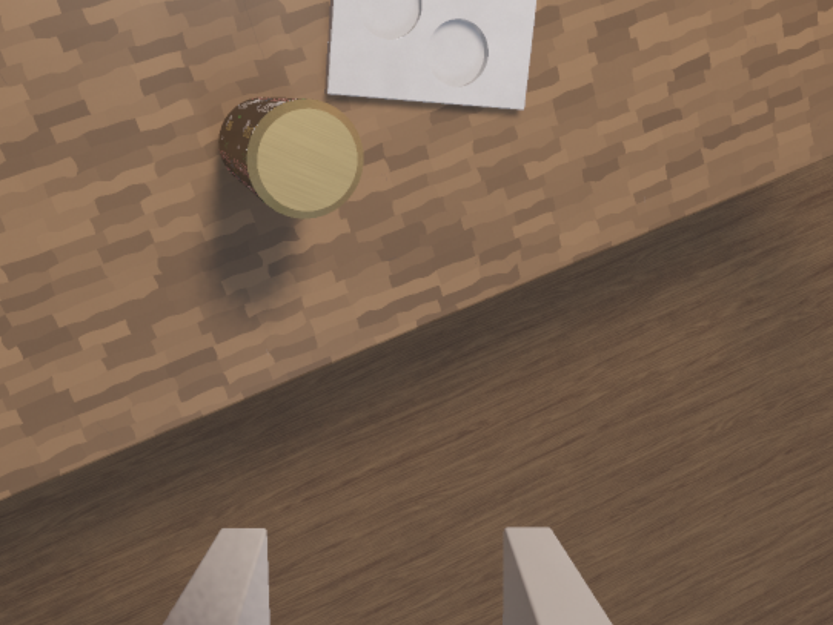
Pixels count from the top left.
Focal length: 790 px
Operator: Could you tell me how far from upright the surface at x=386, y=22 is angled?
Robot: roughly 90°
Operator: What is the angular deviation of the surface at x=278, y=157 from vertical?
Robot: roughly 90°
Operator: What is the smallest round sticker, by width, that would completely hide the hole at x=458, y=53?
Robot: roughly 41 millimetres
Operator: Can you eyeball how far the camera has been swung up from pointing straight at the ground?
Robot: roughly 25°
